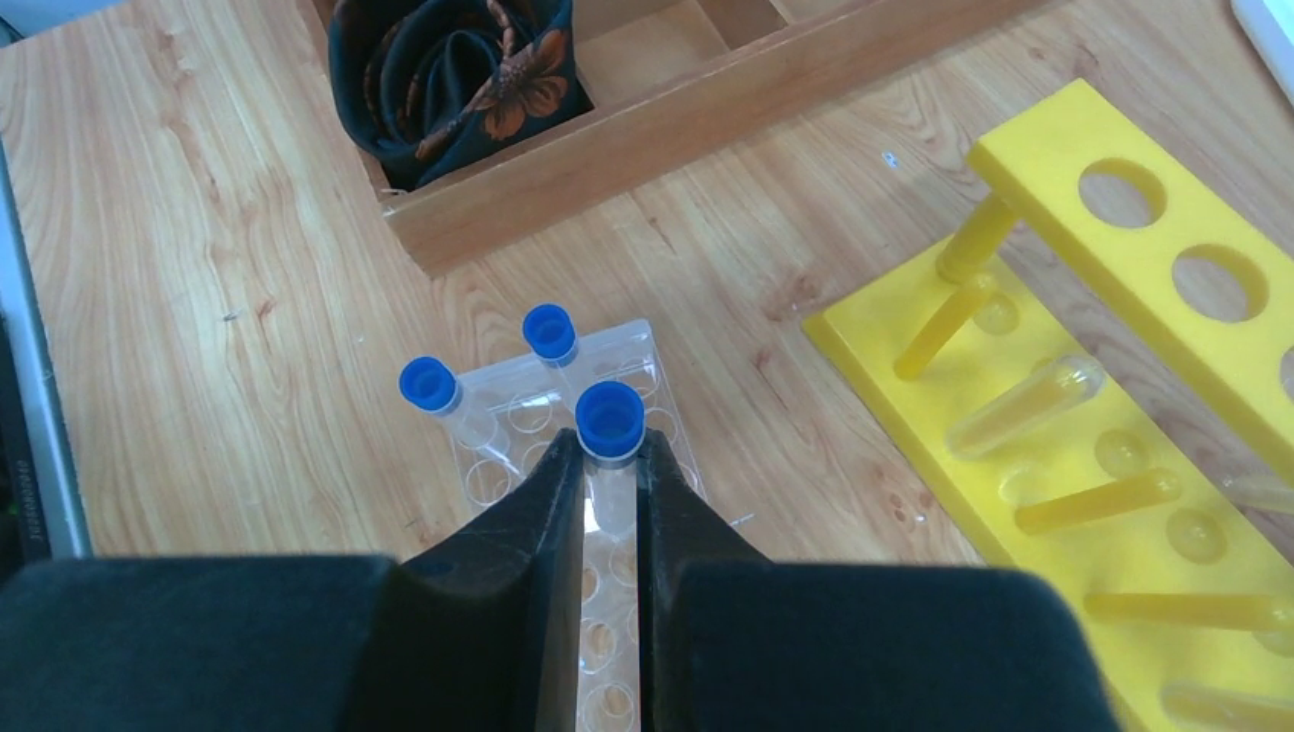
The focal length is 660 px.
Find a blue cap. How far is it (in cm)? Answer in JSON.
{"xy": [608, 407], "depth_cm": 12.3}
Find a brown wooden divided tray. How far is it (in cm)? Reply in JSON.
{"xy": [681, 98], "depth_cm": 25.1}
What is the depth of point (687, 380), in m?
0.26
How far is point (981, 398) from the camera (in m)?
0.23
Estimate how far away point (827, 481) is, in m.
0.24
